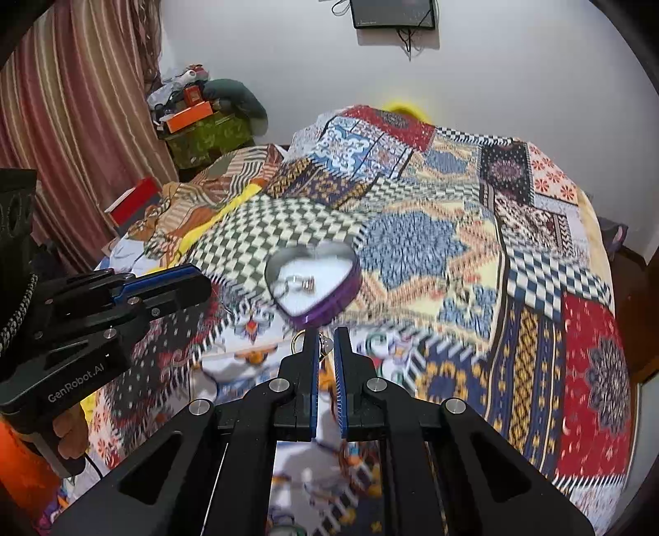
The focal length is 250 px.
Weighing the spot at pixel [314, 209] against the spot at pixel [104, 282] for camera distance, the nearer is the spot at pixel [104, 282].
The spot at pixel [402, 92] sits 41.1 inches from the camera.
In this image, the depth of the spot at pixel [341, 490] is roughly 4.5 inches.
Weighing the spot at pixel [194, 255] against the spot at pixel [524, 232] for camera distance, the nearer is the spot at pixel [524, 232].
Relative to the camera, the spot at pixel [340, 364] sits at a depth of 3.5 inches.
